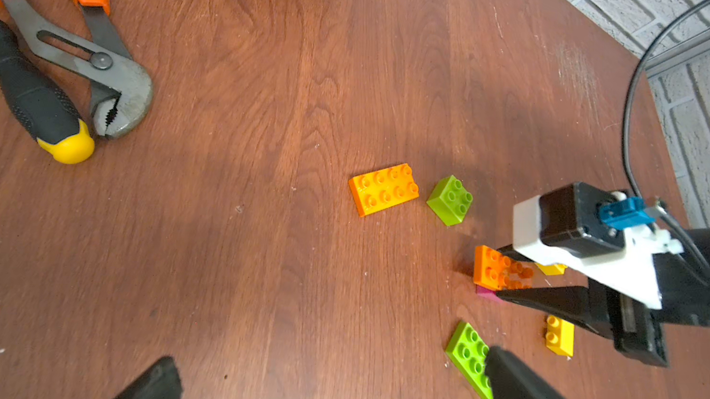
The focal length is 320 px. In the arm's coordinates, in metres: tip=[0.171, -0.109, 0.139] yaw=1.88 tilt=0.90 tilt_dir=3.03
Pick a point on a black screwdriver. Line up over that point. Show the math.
Black screwdriver: at (26, 90)
Spot straight below the gripper: (241, 327)
Error right in the image ≈ -0.131 m
Error up in the image ≈ 0.119 m
Image right, in the arm's axes = (cos(yaw), sin(yaw)) = (cos(1.88), sin(1.88)) = (-0.304, 0.953)
Image up, in the arm's axes = (-sin(yaw), cos(yaw)) = (-0.953, -0.304)
Move = error right · image right + error up · image up = -0.131 · (-0.304, 0.953) + 0.119 · (-0.953, -0.304) = (-0.074, -0.161) m
Target = tip + move = (0.171, -0.109) + (-0.074, -0.161) = (0.097, -0.270) m
Length of the move = √((-0.074)² + (-0.161)²) = 0.177 m
Lined up already (within 0.02 m)? 0.177 ≥ 0.02, so no
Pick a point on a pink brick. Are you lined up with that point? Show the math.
Pink brick: at (487, 292)
Spot straight below the gripper: (241, 327)
Error right in the image ≈ 0.224 m
Error up in the image ≈ 0.021 m
Image right, in the arm's axes = (cos(yaw), sin(yaw)) = (cos(1.88), sin(1.88)) = (-0.304, 0.953)
Image up, in the arm's axes = (-sin(yaw), cos(yaw)) = (-0.953, -0.304)
Move = error right · image right + error up · image up = 0.224 · (-0.304, 0.953) + 0.021 · (-0.953, -0.304) = (-0.088, 0.207) m
Target = tip + move = (0.171, -0.109) + (-0.088, 0.207) = (0.083, 0.098) m
Length of the move = √((-0.088)² + 0.207²) = 0.225 m
Lined up (within 0.02 m)? 0.225 ≥ 0.02, so no
